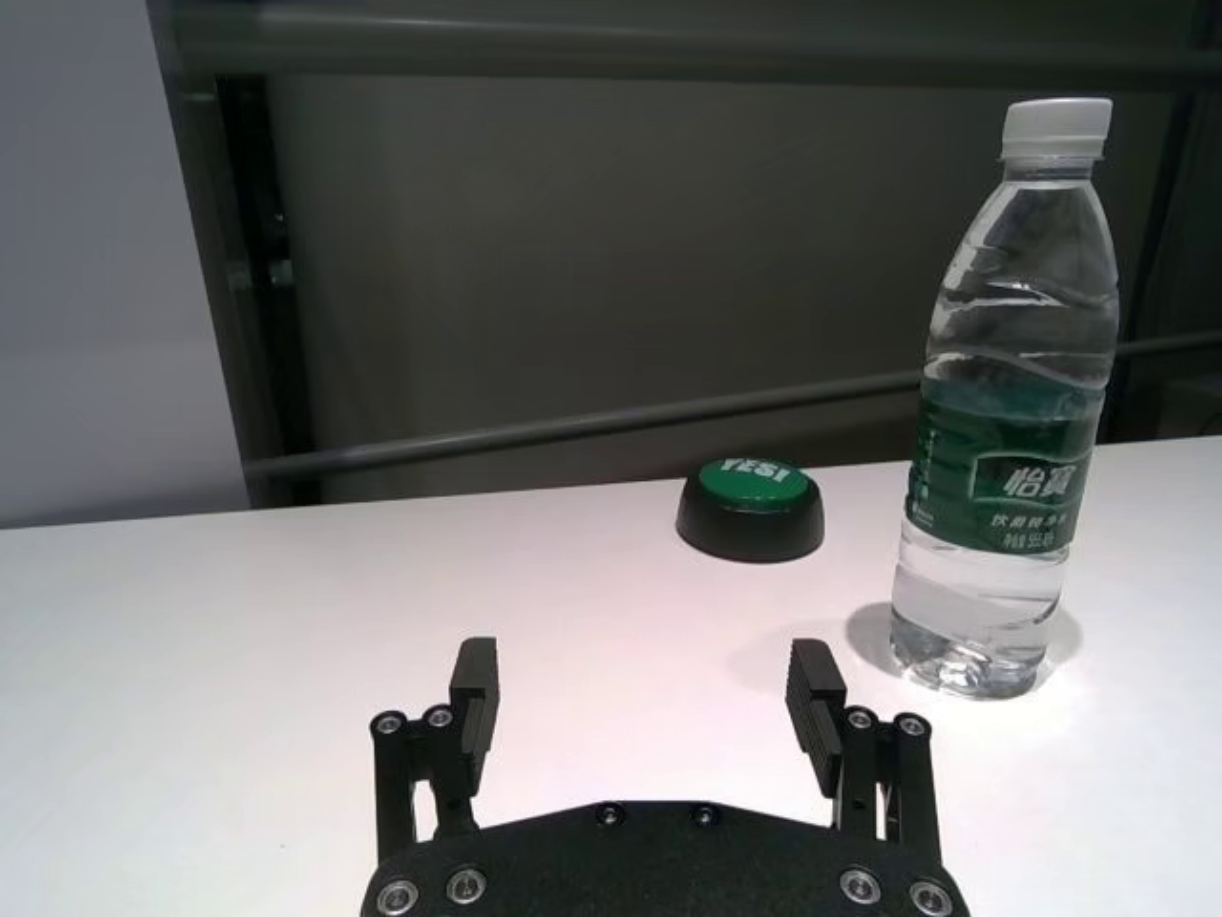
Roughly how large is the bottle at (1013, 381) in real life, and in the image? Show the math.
Real span: about 22.1 cm
Opposite edges: (952, 692), (1070, 100)
Apparent span = sqrt((1070 - 952)^2 + (692 - 100)^2) = 604 px
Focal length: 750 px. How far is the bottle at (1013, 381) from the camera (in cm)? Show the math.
Distance from the camera = focal length * real span / apparent span = 750 * 22.1 / 604 = 27.4 cm
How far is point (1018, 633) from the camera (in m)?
0.29
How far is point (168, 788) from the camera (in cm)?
26.2
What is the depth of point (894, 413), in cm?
112.5
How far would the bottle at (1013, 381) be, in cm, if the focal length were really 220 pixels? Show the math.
Distance from the camera = focal length * real span / apparent span = 220 * 22.1 / 604 = 8.0 cm
